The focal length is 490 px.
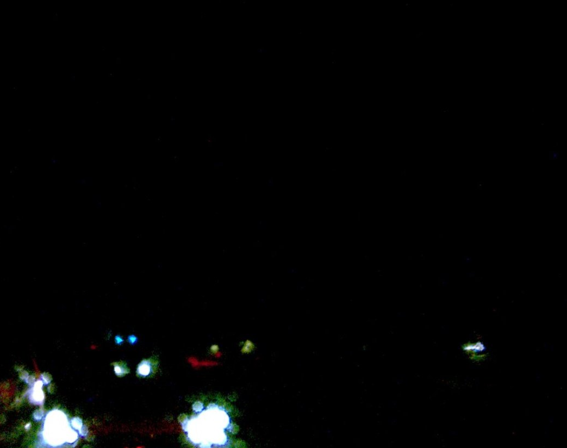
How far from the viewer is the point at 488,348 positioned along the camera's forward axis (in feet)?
277

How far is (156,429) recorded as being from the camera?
417 cm

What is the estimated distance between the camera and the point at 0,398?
4.66 m

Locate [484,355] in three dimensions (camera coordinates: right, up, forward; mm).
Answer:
(30054, -20273, 84663)

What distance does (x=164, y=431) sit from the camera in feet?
13.7

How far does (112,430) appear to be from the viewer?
13.2 ft

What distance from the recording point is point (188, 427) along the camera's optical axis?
4.44 metres

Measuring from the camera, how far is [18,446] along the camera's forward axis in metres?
5.12

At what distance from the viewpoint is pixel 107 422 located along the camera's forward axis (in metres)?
4.23

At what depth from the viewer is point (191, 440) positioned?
428cm
